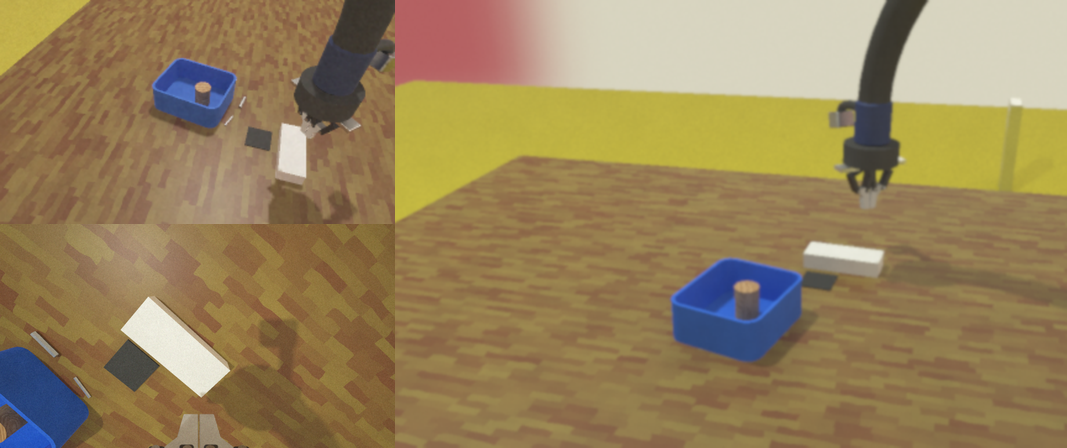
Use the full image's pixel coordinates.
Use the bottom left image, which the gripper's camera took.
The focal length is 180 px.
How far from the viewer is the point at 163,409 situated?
0.223 meters

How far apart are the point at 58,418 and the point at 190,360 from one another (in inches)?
6.09

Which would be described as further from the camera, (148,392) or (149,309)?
(148,392)

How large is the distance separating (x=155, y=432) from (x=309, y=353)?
8.49 inches

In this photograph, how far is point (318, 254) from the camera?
0.575ft

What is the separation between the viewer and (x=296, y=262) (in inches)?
6.99

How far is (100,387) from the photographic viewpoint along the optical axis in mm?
217

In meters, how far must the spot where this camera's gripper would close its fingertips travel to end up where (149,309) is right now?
0.109

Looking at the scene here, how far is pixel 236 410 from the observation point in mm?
222

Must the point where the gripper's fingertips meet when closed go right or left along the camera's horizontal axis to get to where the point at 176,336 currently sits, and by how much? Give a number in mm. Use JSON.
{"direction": "left", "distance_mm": 22}

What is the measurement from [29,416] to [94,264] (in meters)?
0.162

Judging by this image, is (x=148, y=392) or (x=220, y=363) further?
(x=148, y=392)

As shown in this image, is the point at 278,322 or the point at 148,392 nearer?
the point at 278,322

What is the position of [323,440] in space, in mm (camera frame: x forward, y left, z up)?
(230, -164, -136)

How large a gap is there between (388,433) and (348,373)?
0.106m

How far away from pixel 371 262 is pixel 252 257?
11.9 cm

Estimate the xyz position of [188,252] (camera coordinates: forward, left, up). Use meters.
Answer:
(0.177, 0.009, 0.084)

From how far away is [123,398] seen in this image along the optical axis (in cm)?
22.1

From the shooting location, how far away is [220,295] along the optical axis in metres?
0.187

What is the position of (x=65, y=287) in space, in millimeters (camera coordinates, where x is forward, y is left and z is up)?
(188, 142, 52)

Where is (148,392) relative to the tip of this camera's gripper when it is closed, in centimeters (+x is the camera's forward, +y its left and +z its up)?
(10.6, 6.1, -1.6)

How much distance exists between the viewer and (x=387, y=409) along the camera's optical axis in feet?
0.711

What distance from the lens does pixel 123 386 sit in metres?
0.217

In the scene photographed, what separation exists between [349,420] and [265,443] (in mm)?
109
